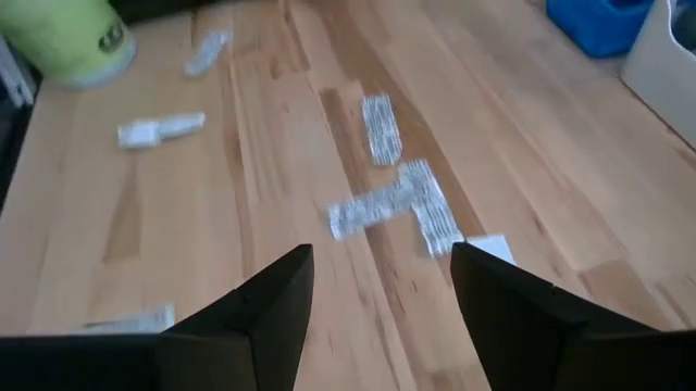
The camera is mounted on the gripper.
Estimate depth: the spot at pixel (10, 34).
35.3 cm

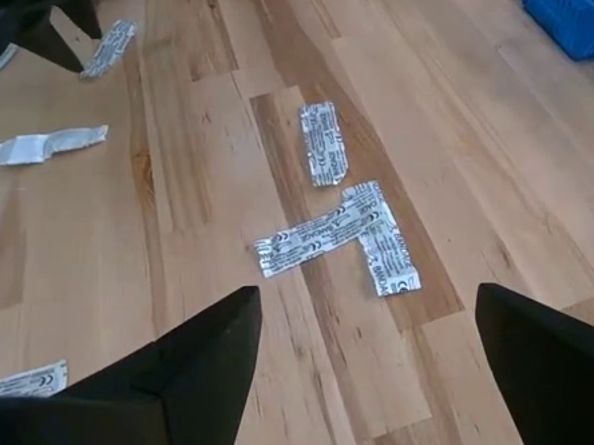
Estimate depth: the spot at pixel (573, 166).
29.9 cm

